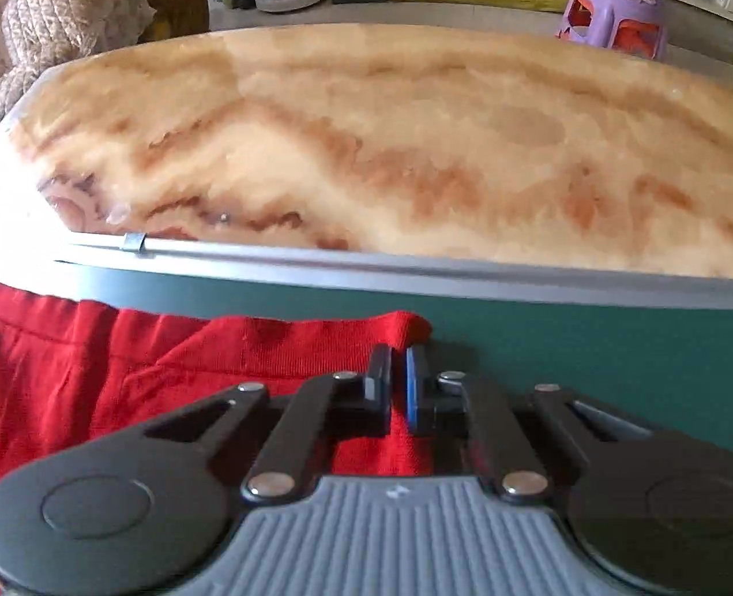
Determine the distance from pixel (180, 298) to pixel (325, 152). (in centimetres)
approx. 12.9 centimetres
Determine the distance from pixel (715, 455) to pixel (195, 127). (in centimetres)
approx. 34.2 centimetres
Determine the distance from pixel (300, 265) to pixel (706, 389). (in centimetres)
approx. 20.6 centimetres
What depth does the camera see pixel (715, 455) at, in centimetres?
approx. 5.1 centimetres
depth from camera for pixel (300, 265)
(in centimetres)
approx. 20.3 centimetres
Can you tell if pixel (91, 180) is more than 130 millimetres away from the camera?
yep
